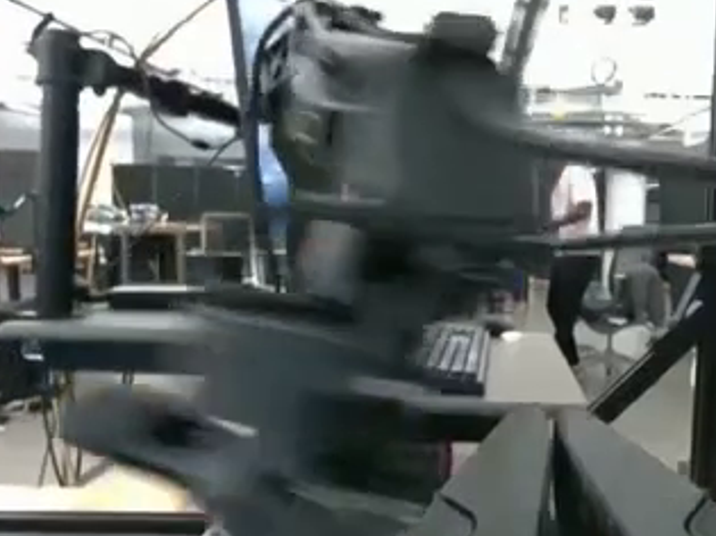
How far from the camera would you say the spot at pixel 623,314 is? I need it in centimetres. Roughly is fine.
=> About 467 cm from the camera.
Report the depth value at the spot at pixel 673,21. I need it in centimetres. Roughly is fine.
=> Looks like 482 cm.
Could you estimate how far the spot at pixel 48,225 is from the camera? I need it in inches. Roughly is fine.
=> Roughly 43 in from the viewpoint.
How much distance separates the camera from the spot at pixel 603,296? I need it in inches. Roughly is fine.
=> 188 in or so.
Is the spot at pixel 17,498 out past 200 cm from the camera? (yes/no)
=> no
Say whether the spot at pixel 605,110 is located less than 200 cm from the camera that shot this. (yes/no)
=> no
